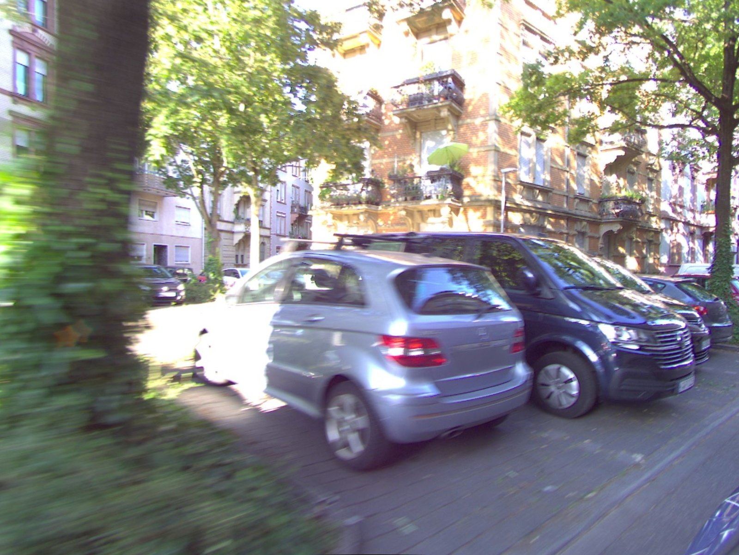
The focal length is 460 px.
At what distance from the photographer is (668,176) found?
89.6ft

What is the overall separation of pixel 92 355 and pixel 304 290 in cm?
325

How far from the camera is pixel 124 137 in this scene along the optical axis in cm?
229

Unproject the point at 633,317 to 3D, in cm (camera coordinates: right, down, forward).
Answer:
(257, 38, 446)

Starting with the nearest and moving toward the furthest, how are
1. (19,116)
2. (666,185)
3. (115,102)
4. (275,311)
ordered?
(19,116), (115,102), (275,311), (666,185)

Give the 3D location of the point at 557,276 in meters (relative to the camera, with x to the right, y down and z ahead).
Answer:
(2.02, -0.01, 4.91)

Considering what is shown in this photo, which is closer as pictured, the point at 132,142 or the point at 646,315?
the point at 132,142

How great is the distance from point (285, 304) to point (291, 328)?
0.89ft

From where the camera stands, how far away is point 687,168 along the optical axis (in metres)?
29.3

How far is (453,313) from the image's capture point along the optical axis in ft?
11.0

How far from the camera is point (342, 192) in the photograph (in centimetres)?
1957

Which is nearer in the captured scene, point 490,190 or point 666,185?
point 490,190

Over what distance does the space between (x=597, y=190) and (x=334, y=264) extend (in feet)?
69.7

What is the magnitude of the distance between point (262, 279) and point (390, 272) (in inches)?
73.8

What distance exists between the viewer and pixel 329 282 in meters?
3.87

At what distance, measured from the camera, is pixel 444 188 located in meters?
16.6

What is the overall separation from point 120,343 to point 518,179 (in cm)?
1435

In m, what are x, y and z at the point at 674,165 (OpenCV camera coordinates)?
(18.47, -6.51, 27.68)

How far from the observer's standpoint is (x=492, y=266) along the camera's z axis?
4006 millimetres

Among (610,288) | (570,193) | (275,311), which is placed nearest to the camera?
(275,311)

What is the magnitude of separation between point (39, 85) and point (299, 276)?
8.25ft

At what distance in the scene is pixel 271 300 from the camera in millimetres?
4528

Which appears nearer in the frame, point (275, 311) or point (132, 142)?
point (132, 142)
